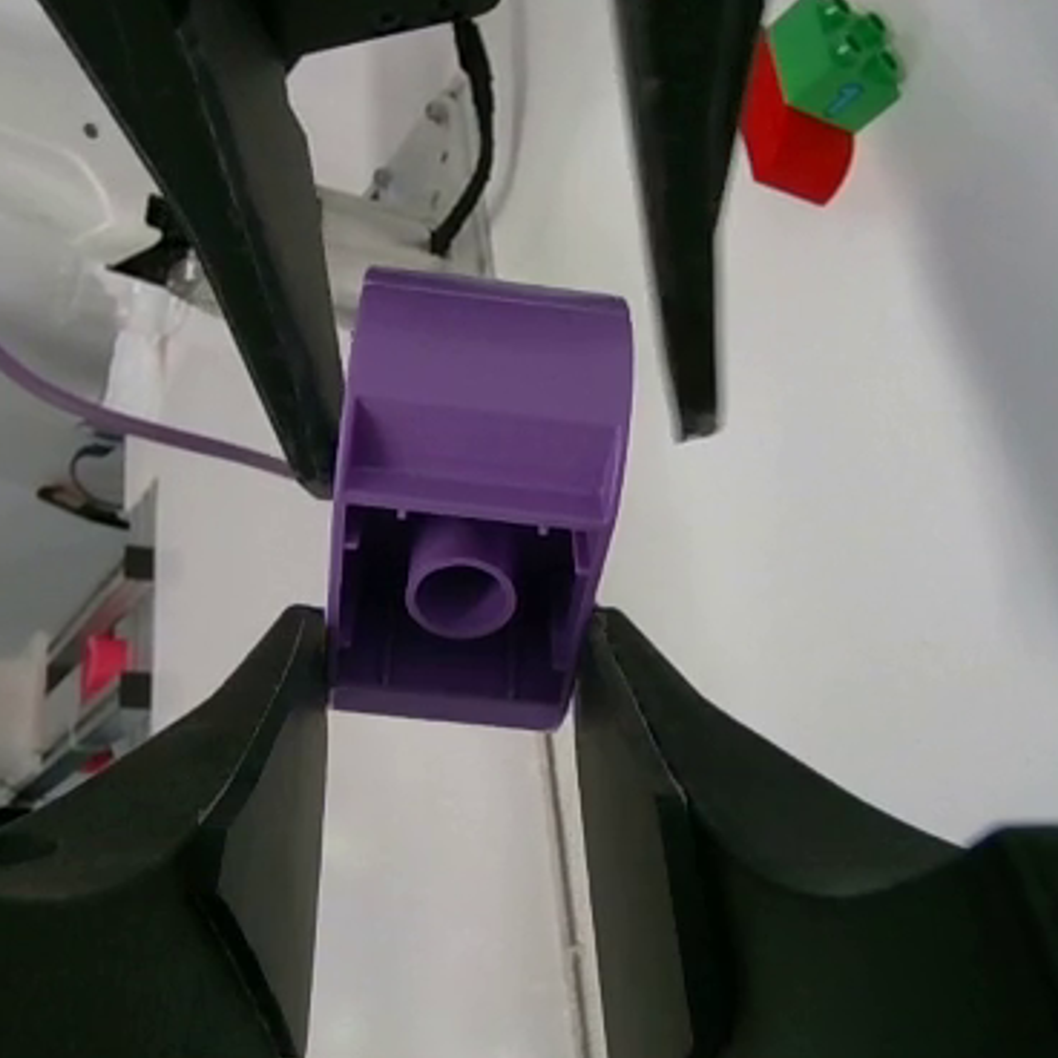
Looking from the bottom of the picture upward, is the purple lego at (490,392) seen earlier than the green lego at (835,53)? yes
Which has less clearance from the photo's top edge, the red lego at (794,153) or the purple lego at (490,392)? the red lego
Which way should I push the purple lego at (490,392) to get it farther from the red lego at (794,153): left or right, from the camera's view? left
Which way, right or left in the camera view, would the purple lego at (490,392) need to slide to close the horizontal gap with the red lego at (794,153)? right
